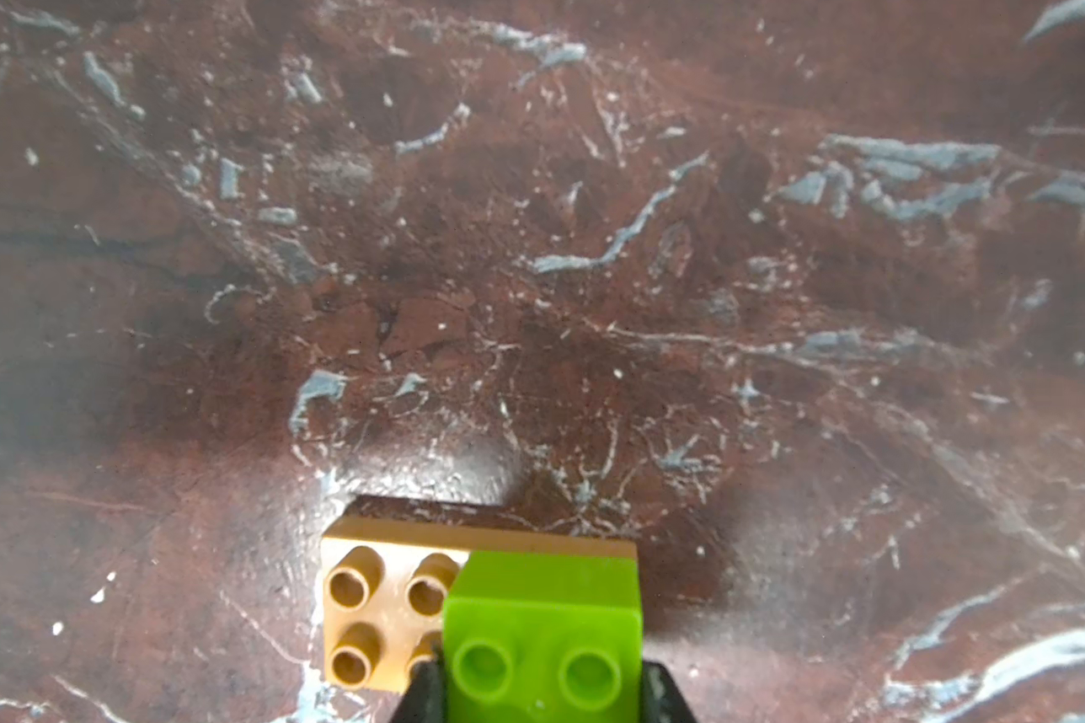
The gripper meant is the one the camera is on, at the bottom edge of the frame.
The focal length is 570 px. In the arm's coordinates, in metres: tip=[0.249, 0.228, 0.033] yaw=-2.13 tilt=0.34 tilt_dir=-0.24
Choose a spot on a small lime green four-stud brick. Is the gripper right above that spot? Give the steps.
Small lime green four-stud brick: at (544, 656)
Where the gripper would land: (541, 689)
Gap right in the image ~ 0.001 m
Gap up in the image ~ 0.009 m
Image right, in the arm's axes = (cos(yaw), sin(yaw)) = (cos(-2.13), sin(-2.13)) = (-0.531, -0.848)
Image up, in the arm's axes = (-sin(yaw), cos(yaw)) = (0.848, -0.531)
Move = gap right * image right + gap up * image up = 0.001 * (-0.531, -0.848) + 0.009 * (0.848, -0.531) = (0.007, -0.006) m
Goal = tip + move = (0.249, 0.228) + (0.007, -0.006) = (0.256, 0.222) m
Distance to move = sqrt(0.007**2 + (-0.006)**2) = 0.009 m
Lined up (within 0.02 m)? 0.009 < 0.02, so yes
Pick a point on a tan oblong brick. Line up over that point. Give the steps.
Tan oblong brick: at (378, 614)
Where the gripper would land: (541, 689)
Gap right in the image ~ -0.036 m
Gap up in the image ~ 0.000 m
Image right, in the arm's axes = (cos(yaw), sin(yaw)) = (cos(-2.13), sin(-2.13)) = (-0.531, -0.848)
Image up, in the arm's axes = (-sin(yaw), cos(yaw)) = (0.848, -0.531)
Move = gap right * image right + gap up * image up = -0.036 * (-0.531, -0.848) + 0.000 * (0.848, -0.531) = (0.019, 0.031) m
Goal = tip + move = (0.249, 0.228) + (0.019, 0.031) = (0.268, 0.259) m
Distance to move = sqrt(0.019**2 + 0.031**2) = 0.036 m
Lined up before the move (within 0.02 m)? 0.036 >= 0.02, so no
